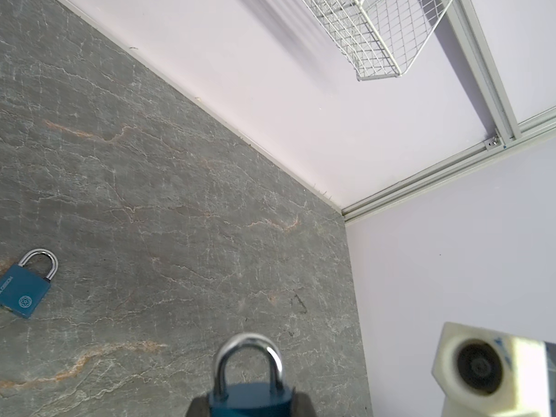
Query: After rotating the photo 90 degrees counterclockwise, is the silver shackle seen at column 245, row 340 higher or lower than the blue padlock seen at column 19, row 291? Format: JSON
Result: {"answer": "higher"}
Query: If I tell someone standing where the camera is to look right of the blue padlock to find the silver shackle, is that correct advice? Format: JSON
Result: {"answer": "yes"}
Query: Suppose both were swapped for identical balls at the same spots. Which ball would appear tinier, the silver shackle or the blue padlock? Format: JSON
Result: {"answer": "the blue padlock"}
